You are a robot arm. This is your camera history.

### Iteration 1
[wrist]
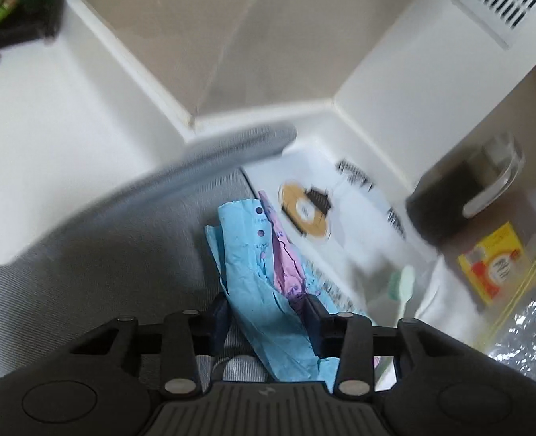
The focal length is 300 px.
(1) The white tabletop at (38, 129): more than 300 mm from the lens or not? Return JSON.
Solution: {"answer": false}
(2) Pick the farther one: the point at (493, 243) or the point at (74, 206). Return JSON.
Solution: {"answer": "point at (493, 243)"}
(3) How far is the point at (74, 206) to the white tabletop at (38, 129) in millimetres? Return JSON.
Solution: {"answer_mm": 89}

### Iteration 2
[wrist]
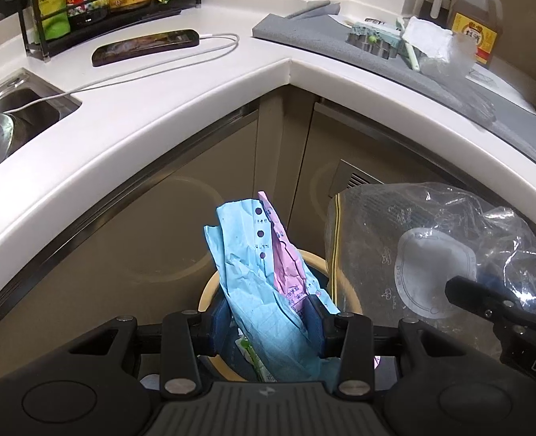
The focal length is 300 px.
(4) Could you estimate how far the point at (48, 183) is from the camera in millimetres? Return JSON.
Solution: {"answer_mm": 168}

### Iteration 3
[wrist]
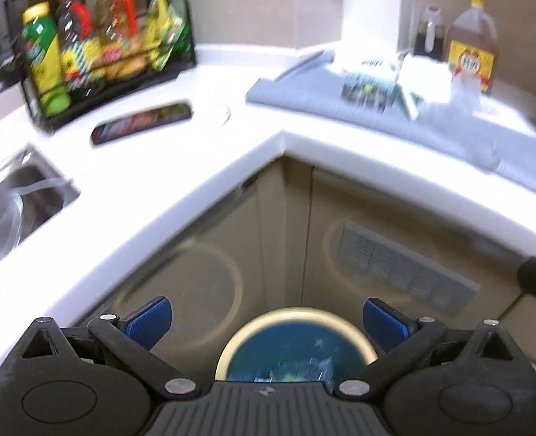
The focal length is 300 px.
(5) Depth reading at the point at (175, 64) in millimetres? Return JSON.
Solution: {"answer_mm": 627}
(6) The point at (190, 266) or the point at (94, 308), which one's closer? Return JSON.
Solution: {"answer": "point at (94, 308)"}
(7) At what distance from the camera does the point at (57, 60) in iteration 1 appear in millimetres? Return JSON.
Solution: {"answer_mm": 230}
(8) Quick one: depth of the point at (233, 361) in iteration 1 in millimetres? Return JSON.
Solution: {"answer_mm": 147}
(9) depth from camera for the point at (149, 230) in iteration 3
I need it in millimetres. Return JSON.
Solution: {"answer_mm": 258}
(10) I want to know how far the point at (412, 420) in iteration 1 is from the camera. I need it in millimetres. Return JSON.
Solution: {"answer_mm": 43}
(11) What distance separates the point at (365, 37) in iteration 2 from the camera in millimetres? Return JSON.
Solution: {"answer_mm": 407}
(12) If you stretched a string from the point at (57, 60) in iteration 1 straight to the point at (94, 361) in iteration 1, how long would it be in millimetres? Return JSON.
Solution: {"answer_mm": 328}
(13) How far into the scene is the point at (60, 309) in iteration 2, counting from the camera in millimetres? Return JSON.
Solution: {"answer_mm": 228}
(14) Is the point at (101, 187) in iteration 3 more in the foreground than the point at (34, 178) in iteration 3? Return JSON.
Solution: {"answer": true}
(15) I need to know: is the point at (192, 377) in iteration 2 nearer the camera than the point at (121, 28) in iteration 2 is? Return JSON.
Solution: {"answer": true}
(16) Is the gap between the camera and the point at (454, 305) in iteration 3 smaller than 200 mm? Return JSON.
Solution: {"answer": false}
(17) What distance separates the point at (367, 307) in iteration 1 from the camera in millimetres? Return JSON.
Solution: {"answer_mm": 227}
